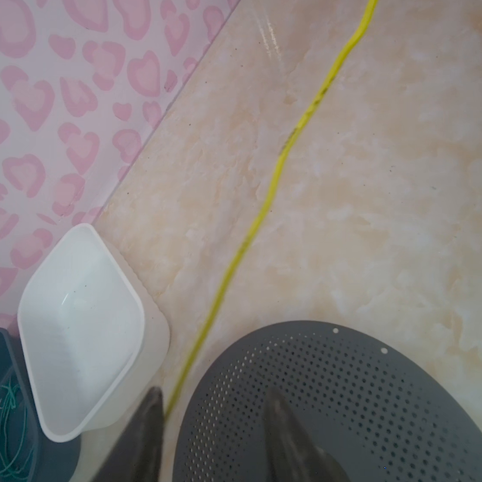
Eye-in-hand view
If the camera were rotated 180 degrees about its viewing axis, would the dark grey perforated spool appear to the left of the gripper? Yes
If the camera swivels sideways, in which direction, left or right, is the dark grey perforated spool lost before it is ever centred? Left
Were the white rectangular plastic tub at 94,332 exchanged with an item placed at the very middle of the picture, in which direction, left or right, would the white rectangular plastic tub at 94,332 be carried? Right
